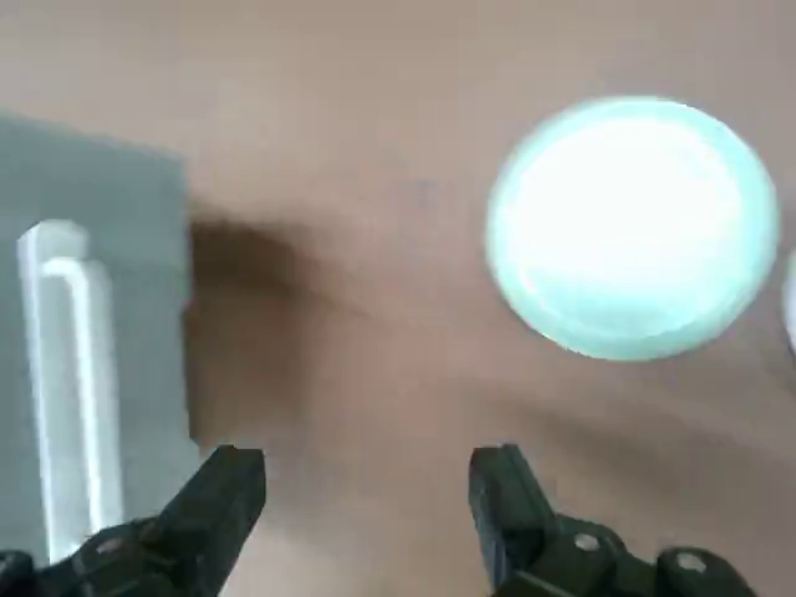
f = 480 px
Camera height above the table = 0.395m.
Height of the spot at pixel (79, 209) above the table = 0.228m.
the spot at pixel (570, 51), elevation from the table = 0.000m.
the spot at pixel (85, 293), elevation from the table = 0.246m.
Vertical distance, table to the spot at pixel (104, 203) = 0.214m.
